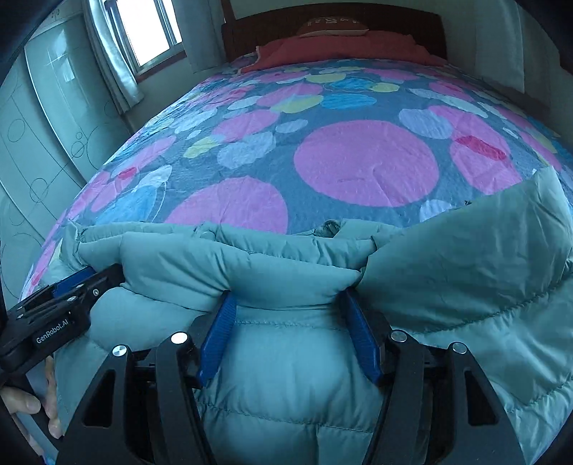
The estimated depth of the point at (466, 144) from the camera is 7 inches.
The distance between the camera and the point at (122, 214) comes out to 9 inches.
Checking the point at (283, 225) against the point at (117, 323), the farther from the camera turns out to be the point at (283, 225).
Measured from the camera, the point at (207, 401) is 3 inches away.
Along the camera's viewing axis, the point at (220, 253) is 4 inches out.
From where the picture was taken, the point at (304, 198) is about 7 inches away.
